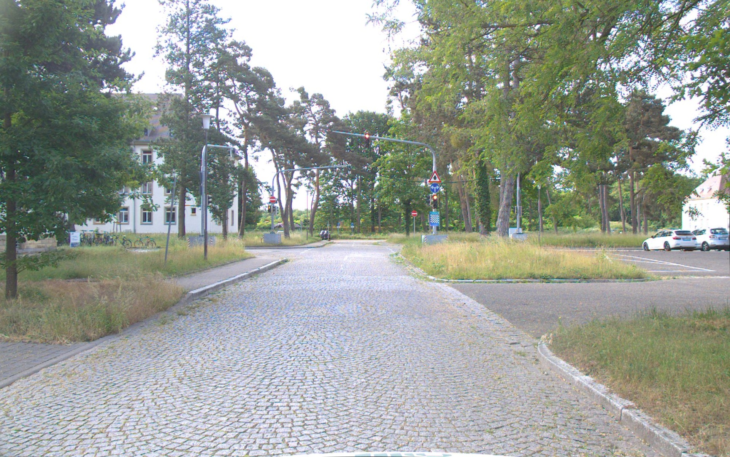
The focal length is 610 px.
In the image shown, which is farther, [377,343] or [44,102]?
[44,102]

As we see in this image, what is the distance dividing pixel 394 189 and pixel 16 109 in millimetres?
55743

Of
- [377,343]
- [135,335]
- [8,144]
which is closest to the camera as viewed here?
[377,343]

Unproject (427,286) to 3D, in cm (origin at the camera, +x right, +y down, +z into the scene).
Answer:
(157, 162, 1698)

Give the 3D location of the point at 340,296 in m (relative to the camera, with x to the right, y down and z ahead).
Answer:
(-0.68, 1.54, 13.77)

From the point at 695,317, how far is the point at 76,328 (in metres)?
9.26

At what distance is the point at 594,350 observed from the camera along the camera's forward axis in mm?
7181

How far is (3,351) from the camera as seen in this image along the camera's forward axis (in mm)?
8302

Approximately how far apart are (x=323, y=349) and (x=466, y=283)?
11056mm

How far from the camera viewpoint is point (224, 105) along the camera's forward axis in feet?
178

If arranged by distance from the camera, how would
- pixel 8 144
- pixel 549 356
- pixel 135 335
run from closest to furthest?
pixel 549 356 → pixel 135 335 → pixel 8 144

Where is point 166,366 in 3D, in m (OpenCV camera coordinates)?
(-2.38, 1.57, 7.15)

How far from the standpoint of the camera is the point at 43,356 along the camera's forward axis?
8048mm

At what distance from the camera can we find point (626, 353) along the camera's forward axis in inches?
257

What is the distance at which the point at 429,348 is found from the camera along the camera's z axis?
805 cm

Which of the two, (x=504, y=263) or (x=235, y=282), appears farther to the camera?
(x=504, y=263)

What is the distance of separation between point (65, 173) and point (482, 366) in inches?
315

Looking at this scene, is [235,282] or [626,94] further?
[235,282]

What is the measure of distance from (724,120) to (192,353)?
789 centimetres

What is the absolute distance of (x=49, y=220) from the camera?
10.5 m

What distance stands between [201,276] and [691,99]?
52.7ft

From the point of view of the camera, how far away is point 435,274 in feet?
68.3

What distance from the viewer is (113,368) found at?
23.3ft
